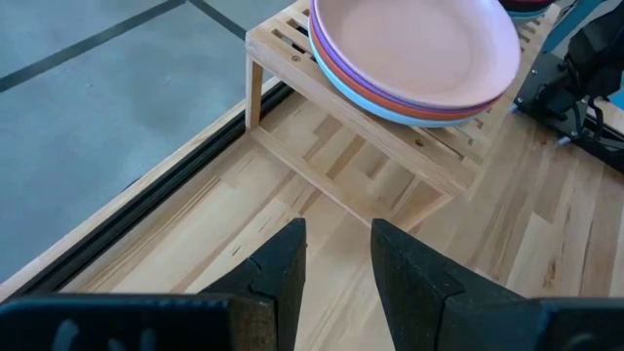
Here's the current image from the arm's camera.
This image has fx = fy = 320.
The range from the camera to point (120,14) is 169 cm.
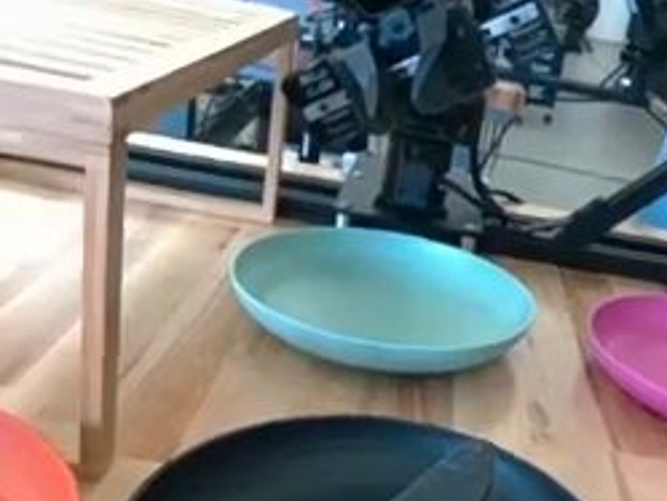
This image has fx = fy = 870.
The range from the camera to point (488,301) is 60 cm.
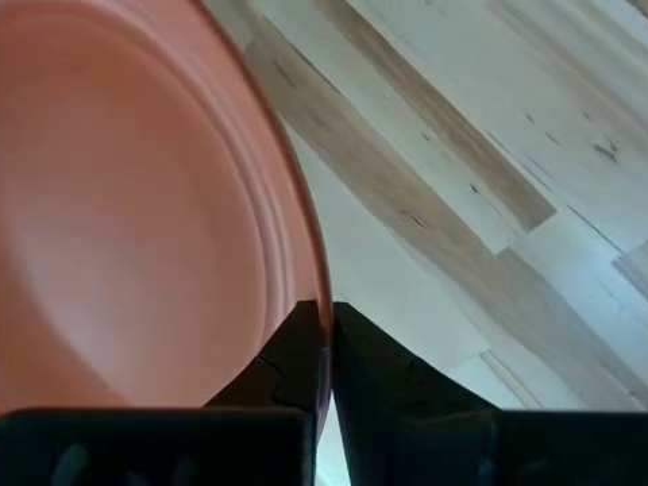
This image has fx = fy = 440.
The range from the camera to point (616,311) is 27 cm.
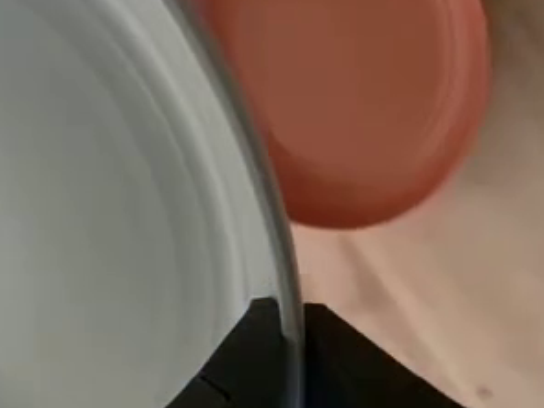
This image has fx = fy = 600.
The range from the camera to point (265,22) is 34 cm.
